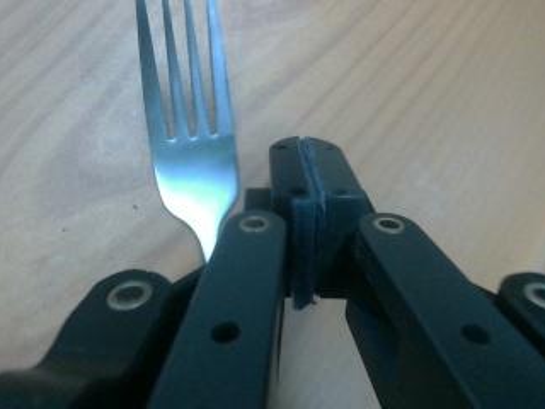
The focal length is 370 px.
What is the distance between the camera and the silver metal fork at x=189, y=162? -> About 10.8 cm.
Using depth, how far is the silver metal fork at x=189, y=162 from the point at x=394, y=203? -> About 6.7 cm.
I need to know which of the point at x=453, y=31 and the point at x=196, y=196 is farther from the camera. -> The point at x=453, y=31.
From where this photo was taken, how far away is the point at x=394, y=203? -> About 12.2 cm.
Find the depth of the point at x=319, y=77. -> About 11.9 cm.
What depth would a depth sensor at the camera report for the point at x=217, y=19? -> About 11.3 cm.
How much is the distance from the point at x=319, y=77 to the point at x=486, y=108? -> About 6.4 cm.
